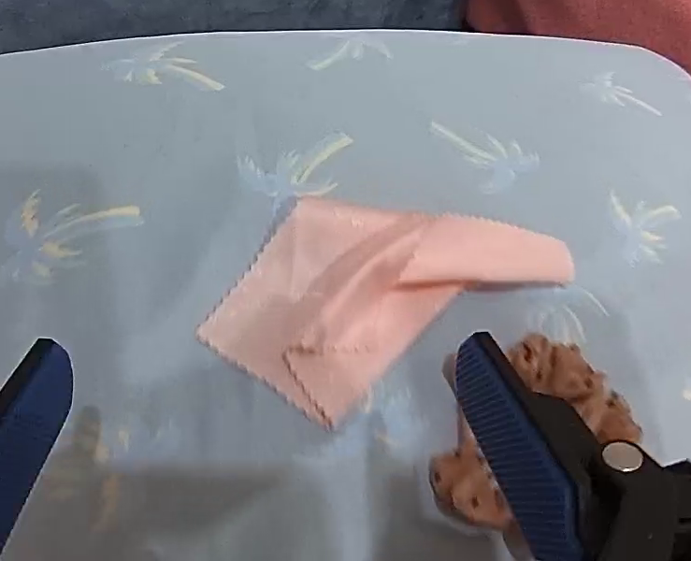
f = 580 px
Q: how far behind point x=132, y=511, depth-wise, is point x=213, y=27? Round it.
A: 25 centimetres
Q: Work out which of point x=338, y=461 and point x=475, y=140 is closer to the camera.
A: point x=338, y=461
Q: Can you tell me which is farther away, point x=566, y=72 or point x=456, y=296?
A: point x=566, y=72
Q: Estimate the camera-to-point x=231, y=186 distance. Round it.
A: 21 centimetres
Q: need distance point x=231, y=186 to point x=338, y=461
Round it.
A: 11 centimetres
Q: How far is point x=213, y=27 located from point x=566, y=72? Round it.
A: 26 centimetres
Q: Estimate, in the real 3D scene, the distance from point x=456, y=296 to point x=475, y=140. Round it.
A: 8 centimetres
